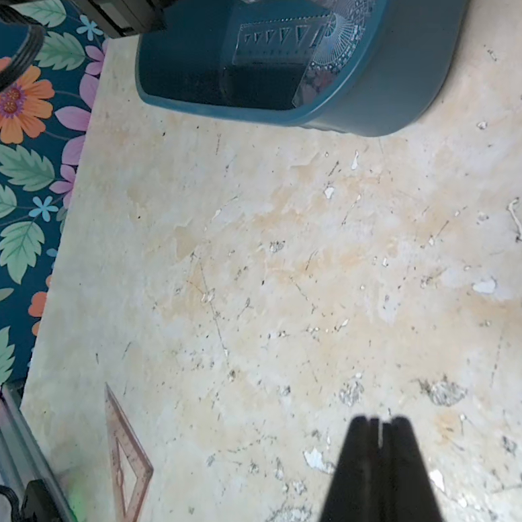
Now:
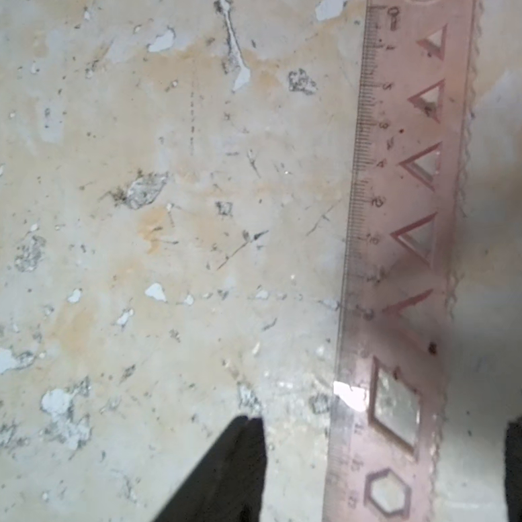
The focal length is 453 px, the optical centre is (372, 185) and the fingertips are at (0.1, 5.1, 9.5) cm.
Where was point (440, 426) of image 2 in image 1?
out of view
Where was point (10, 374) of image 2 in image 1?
[316, 472]
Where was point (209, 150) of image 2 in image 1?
[506, 390]
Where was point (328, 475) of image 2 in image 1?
out of view
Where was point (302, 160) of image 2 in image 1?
out of view
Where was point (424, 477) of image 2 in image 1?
out of view
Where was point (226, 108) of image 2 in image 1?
out of view
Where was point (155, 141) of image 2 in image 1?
[463, 359]
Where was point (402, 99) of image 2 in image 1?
out of view
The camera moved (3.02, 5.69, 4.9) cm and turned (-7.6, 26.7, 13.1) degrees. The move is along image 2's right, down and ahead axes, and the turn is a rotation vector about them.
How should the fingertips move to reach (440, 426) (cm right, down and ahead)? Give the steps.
Match in image 1: out of view, so can't triangulate
Estimated depth ≈ 12.6 cm
Right of the camera ≈ 1.9 cm
Down from the camera ≈ 6.3 cm
Offset = (right, down, depth) − fingertips = (1.9, 6.3, 12.6) − (0.1, 5.1, 9.5) = (1.8, 1.2, 3.1) cm
If I closed now, would that point be between the fingertips? no
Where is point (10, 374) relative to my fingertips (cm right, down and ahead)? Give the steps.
Match in image 1: (316, 472)
Lens distortion: small
Without the rotation = (316, 472) rotated by (7.6, -26.7, -13.1) degrees = (158, 457)
Parallax in x = 158 − 10 = 148 px
Pixels from centre = 158 − 372 = -214 px
Depth = (focal length × move right − pixels from centre × move ahead) ÷ parallax = (453 × 3.02 − (-214) × 4.9) ÷ 148 = (1368.06 − (-1048.6)) ÷ 148 = 2416.66 ÷ 148 = 16.3 cm
Right of the camera ≈ -13.1 cm
Down from the camera ≈ 6.4 cm
Offset = (right, down, depth) − fingertips = (-13.1, 6.4, 16.3) − (0.1, 5.1, 9.5) = (-13.2, 1.3, 6.8) cm
If I closed now, would that point be between the fingertips? no
